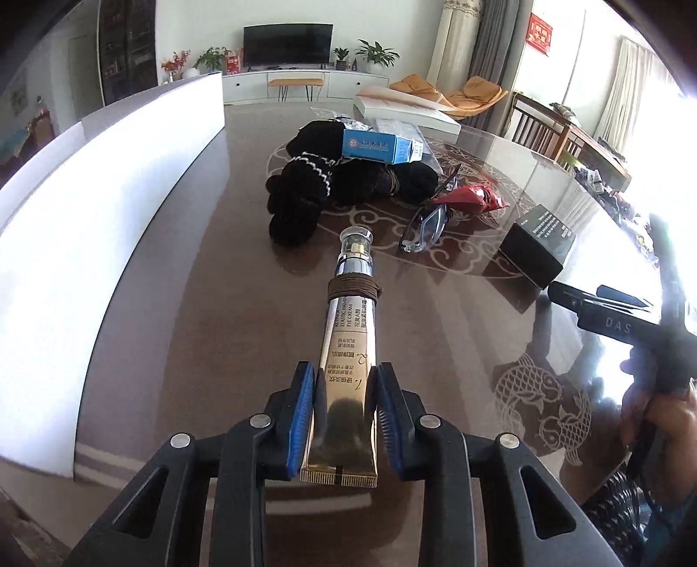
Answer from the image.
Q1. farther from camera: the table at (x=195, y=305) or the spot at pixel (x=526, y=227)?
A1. The spot at pixel (x=526, y=227).

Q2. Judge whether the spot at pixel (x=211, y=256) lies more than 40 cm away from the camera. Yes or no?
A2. No.

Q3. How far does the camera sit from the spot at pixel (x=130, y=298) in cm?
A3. Around 13.9 cm.

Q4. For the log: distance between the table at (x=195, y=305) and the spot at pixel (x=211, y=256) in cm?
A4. Around 4.1 cm.

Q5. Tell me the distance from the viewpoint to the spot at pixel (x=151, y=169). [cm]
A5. Around 16.9 cm.

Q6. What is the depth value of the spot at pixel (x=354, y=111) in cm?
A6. Around 42.7 cm.

